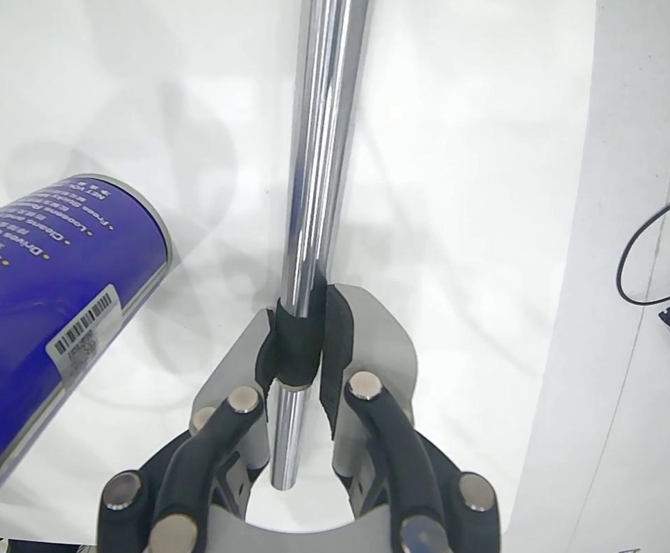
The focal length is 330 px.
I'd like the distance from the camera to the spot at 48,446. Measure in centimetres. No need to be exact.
About 19 cm.
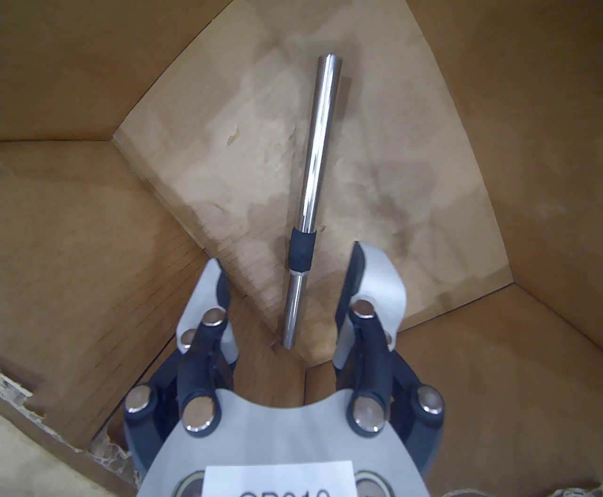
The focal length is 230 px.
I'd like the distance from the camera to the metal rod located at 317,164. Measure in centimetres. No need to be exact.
About 15 cm.
